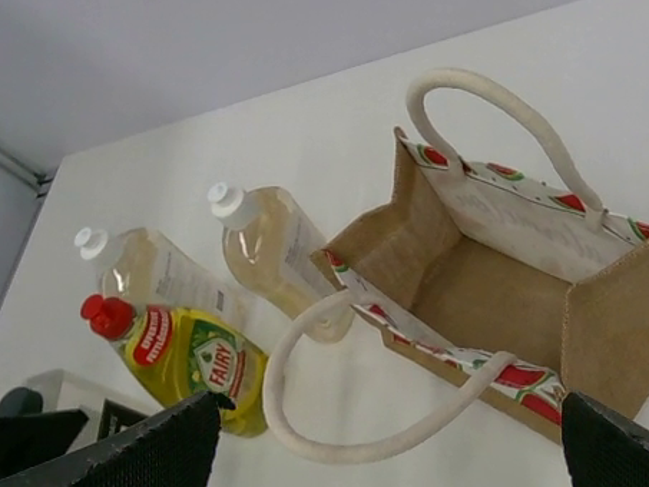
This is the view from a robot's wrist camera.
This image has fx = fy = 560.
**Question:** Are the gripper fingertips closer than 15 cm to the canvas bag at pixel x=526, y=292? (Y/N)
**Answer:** N

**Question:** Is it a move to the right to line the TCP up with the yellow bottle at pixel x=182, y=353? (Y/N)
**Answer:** N

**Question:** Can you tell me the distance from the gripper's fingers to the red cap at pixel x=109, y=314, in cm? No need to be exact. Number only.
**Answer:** 32

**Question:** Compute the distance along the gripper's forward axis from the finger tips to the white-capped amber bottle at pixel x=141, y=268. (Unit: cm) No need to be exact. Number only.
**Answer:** 27

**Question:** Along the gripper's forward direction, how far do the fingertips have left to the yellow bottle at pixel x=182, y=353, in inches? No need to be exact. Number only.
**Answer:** 7

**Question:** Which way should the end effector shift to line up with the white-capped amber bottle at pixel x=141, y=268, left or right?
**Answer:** left

